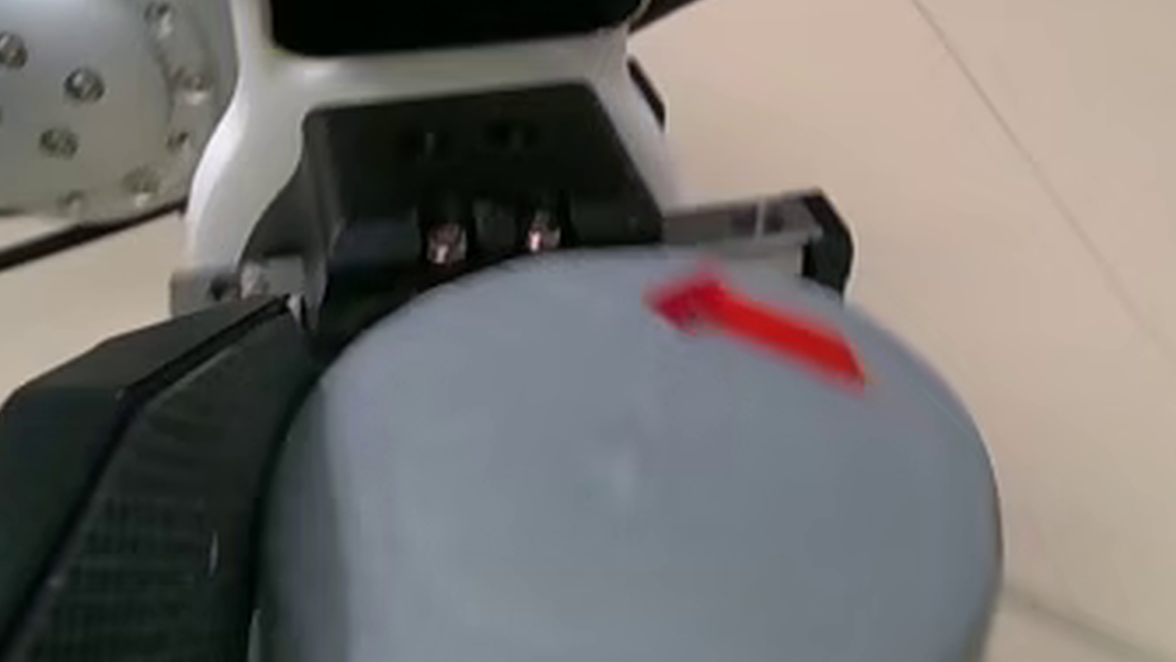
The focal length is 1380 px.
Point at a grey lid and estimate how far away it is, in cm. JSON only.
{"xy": [631, 586], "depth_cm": 8.3}
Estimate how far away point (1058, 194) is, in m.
0.469
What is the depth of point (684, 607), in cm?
8.2
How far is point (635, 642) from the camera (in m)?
0.080
